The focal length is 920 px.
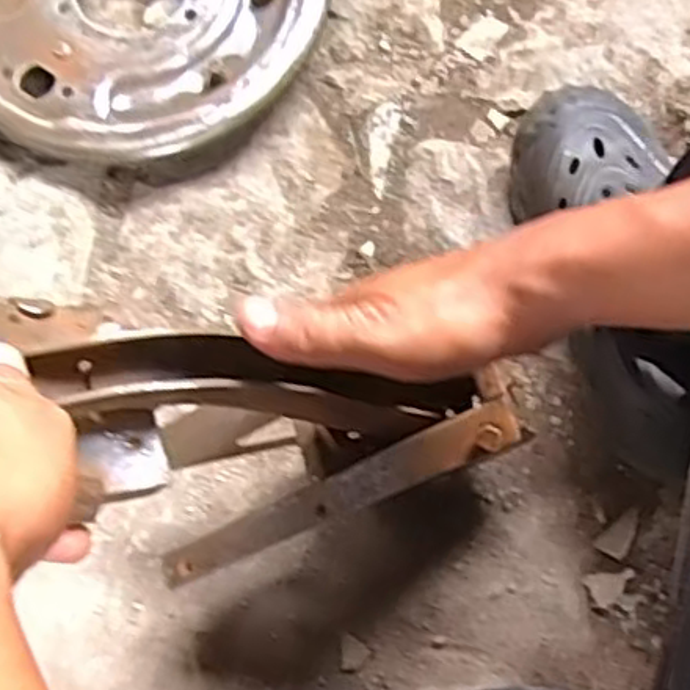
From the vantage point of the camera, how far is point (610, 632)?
604 millimetres

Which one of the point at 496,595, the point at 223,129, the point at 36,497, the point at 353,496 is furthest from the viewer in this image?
the point at 223,129

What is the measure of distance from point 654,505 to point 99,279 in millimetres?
436

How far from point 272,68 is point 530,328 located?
41.3 centimetres

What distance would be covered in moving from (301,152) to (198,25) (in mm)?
123

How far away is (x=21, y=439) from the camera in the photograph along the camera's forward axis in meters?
0.286

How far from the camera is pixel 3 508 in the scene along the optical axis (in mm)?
260

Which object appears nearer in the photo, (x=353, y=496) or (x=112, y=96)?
(x=353, y=496)

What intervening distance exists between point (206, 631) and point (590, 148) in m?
0.420

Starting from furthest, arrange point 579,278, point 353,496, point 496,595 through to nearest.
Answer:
point 496,595
point 353,496
point 579,278

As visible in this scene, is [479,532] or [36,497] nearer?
[36,497]

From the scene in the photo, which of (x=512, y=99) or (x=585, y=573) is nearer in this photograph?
(x=585, y=573)

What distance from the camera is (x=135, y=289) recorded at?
695 mm

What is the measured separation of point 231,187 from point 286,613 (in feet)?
1.054

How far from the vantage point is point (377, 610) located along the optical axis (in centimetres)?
61.6

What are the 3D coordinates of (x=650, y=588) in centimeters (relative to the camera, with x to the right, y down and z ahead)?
(20.9, 16.7, 61.2)

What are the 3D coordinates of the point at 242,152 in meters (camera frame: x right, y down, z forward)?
(-0.079, -0.148, 0.722)

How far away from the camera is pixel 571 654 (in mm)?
600

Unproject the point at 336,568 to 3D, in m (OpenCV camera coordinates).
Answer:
(-0.006, 0.155, 0.625)

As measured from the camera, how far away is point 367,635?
2.007 ft

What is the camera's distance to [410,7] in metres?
0.736

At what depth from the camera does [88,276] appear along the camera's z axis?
0.698 m

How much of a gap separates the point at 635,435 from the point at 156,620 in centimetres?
35.1
